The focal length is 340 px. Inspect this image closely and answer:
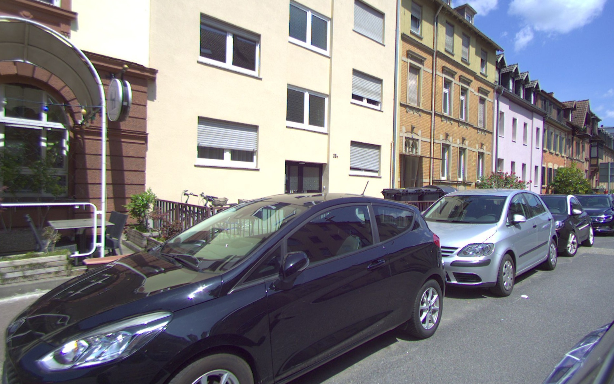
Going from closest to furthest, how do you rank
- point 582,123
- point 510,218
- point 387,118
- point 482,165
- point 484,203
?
point 510,218 < point 484,203 < point 387,118 < point 482,165 < point 582,123

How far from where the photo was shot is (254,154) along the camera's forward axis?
10.5 metres

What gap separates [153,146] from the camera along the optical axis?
8.39m

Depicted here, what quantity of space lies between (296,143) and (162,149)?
4.44 meters

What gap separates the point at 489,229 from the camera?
5021 mm

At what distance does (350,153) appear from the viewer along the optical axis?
13.1m

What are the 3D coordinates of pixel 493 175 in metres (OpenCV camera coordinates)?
(11.23, -0.98, 20.27)

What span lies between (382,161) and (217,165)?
7.59 m

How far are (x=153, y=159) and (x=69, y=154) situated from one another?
1720 mm

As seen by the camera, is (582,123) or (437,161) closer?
(437,161)

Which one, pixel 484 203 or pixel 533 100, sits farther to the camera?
pixel 533 100

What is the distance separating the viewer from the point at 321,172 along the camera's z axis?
12.6 m

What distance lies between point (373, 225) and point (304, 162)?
7.77m

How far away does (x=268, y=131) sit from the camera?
1059 cm

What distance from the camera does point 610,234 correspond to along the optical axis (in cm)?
1190

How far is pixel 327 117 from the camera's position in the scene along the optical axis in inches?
489

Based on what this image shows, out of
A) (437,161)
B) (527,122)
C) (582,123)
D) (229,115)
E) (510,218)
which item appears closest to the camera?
(510,218)

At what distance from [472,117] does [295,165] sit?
13134 mm

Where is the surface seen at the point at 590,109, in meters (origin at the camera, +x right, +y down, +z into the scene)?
(31.40, -8.77, 37.13)

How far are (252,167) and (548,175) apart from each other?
31.2 m

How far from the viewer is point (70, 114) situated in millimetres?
7211

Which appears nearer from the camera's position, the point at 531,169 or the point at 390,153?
the point at 390,153

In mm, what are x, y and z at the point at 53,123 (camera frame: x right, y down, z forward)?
(-5452, -1408, 7189)
